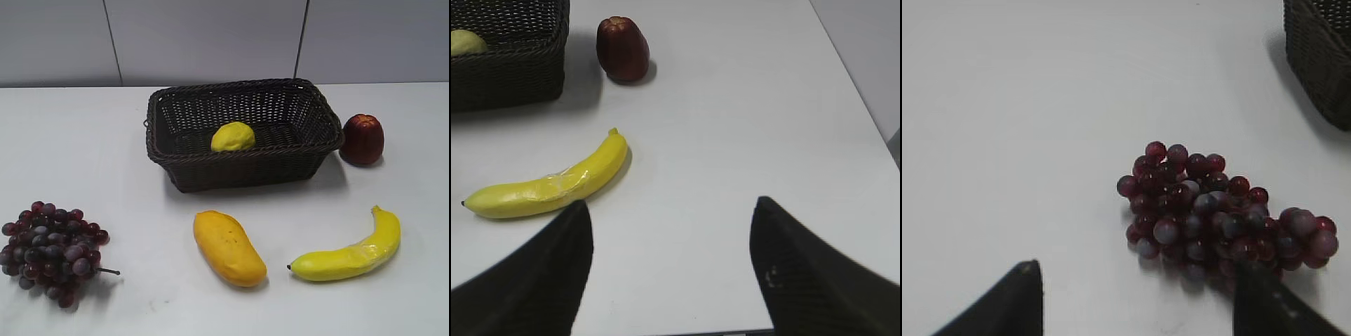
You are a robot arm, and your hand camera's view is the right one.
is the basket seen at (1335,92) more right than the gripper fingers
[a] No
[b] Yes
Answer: [b]
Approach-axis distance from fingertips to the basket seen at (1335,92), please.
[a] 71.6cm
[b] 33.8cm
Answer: [b]
